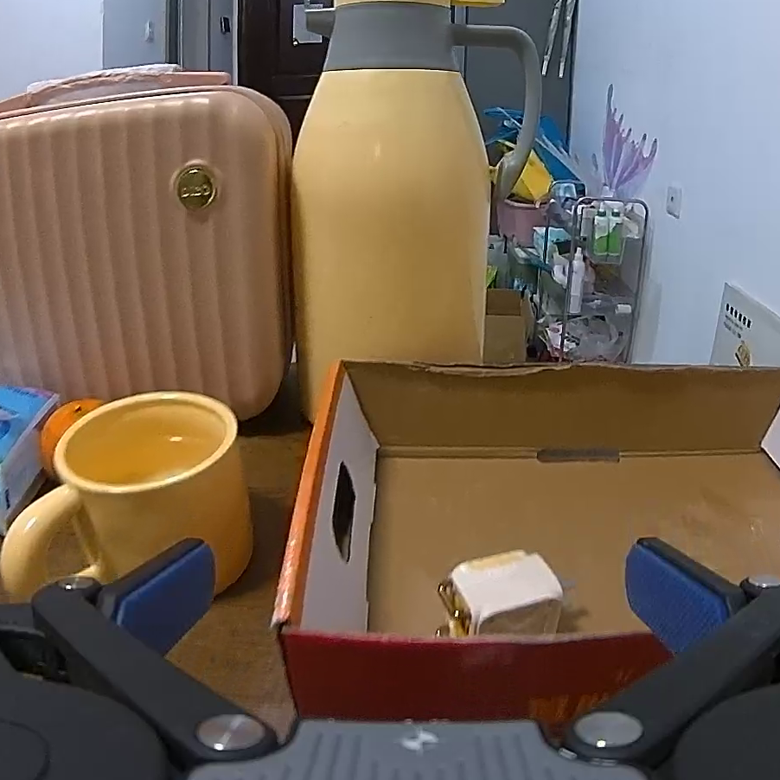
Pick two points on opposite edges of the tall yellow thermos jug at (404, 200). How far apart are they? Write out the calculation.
Physical size ≈ 13.1 cm
Opposite edges: (292, 190), (489, 208)
Apparent size = √((489 − 292)² + (208 − 190)²) = 198 px
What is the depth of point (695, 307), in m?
1.633
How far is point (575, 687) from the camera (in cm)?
21.4
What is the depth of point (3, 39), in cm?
199.0
